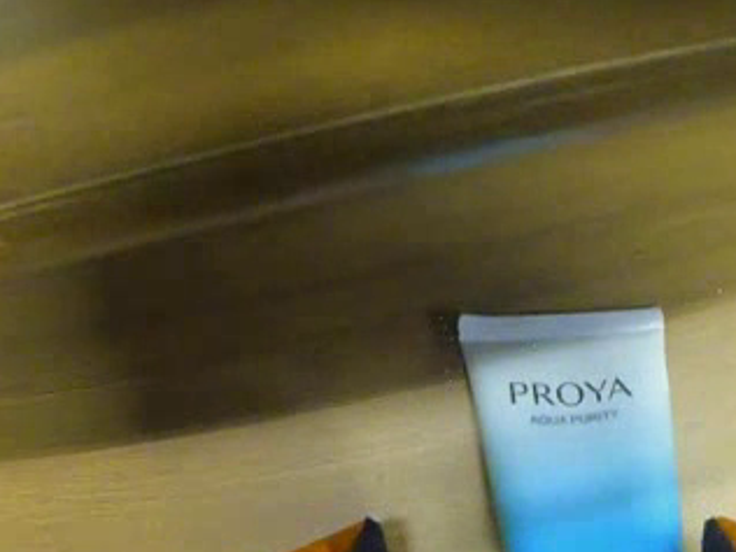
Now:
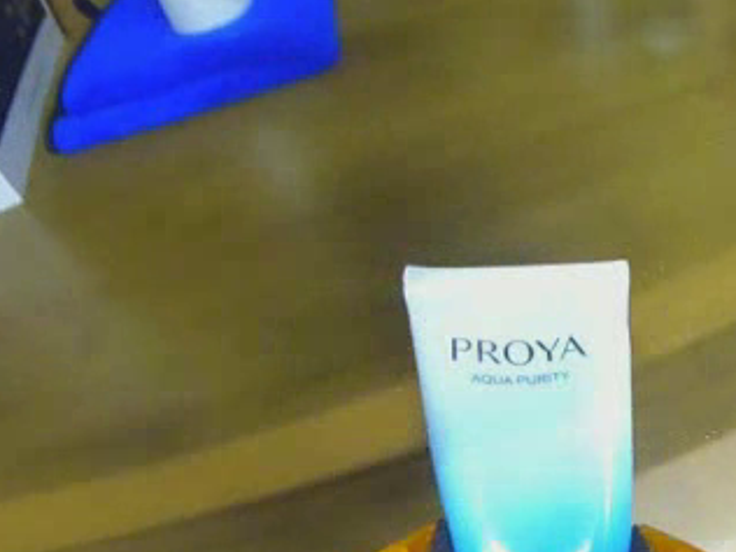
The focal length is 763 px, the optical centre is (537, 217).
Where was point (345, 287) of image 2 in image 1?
out of view
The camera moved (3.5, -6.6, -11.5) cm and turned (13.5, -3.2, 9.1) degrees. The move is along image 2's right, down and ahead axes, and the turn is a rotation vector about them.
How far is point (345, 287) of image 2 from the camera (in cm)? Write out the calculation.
Same point in image 1: out of view, so can't triangulate
Depth by eye ~ 23.0 cm
